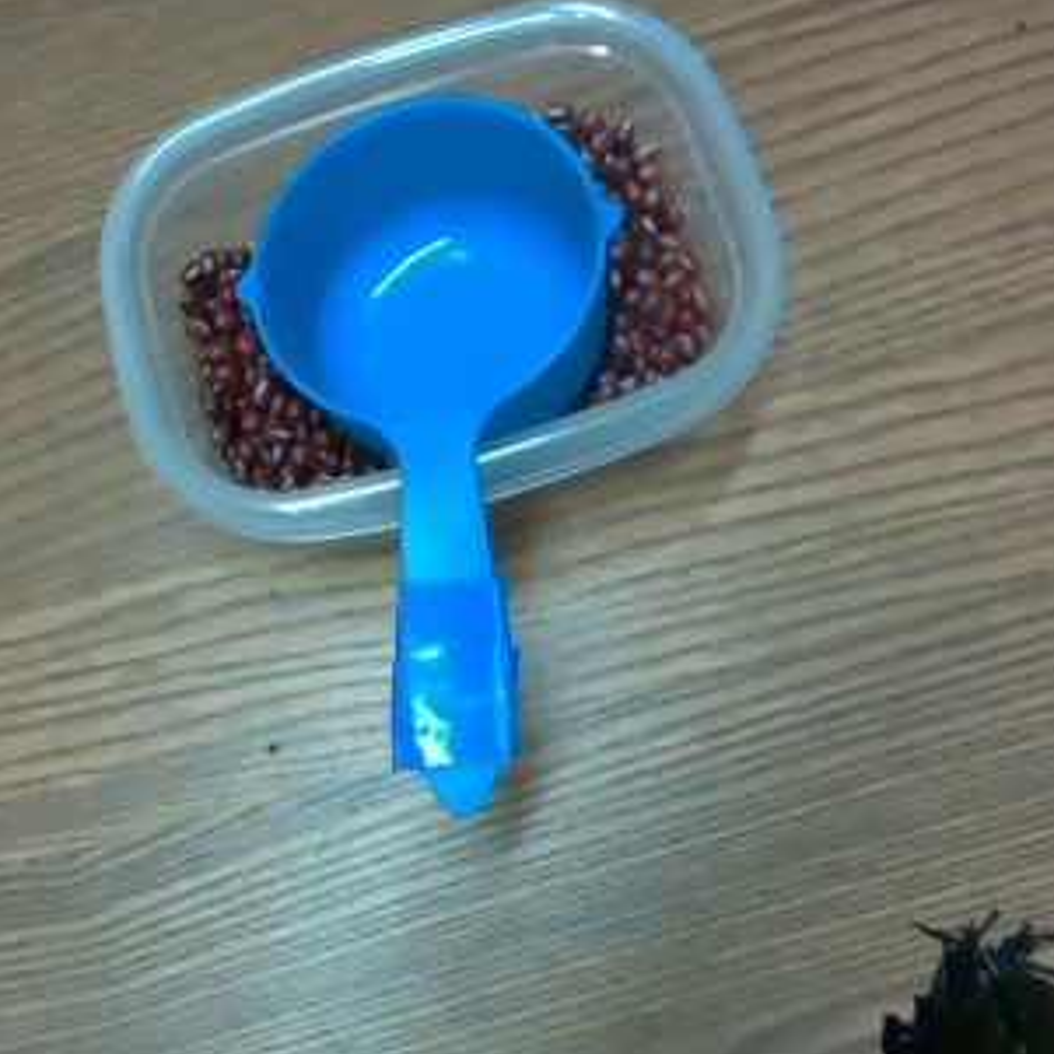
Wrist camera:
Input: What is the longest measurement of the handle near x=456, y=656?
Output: approx. 8.2 cm
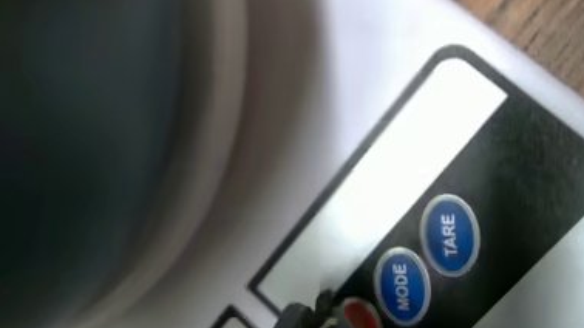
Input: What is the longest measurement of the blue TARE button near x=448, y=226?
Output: approx. 1.6 cm
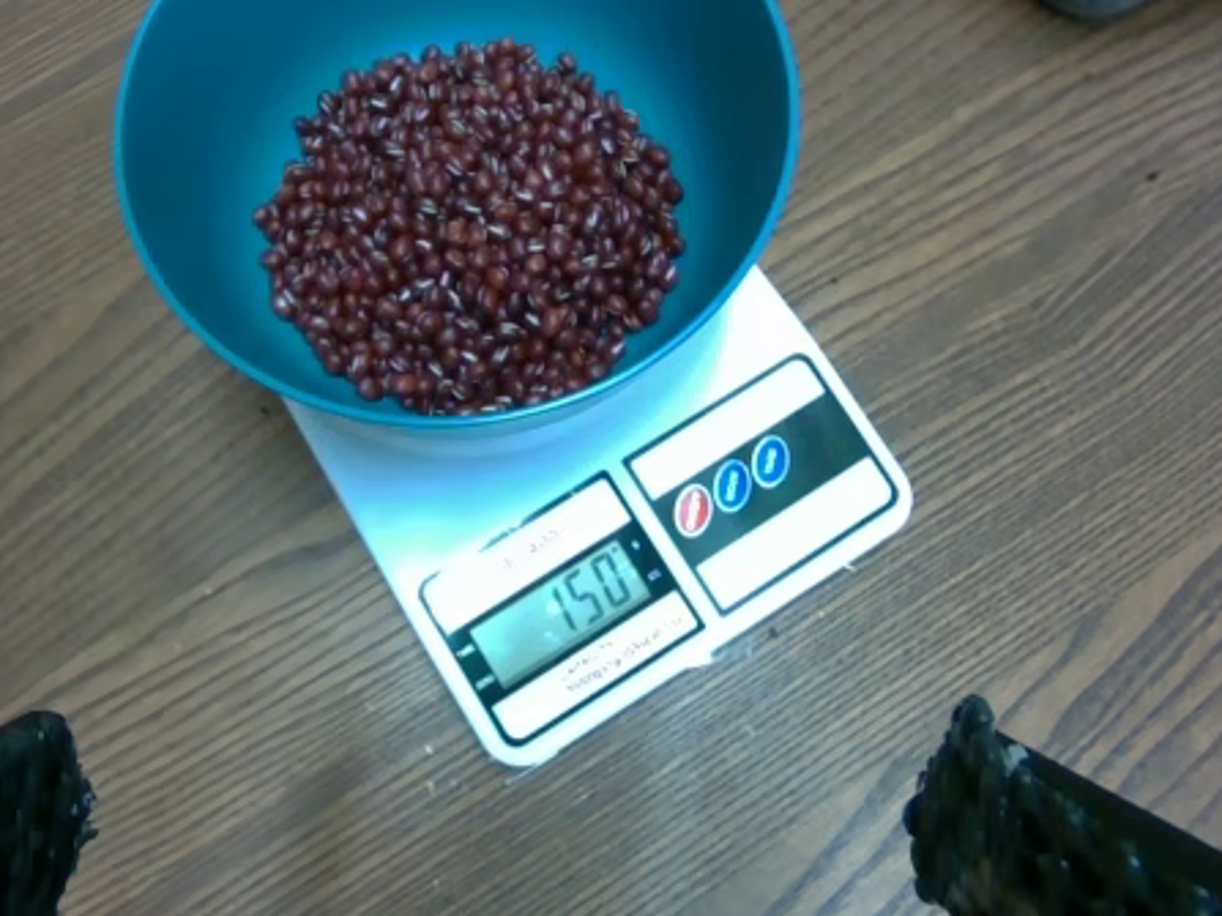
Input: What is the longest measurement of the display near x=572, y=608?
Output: approx. 5.3 cm
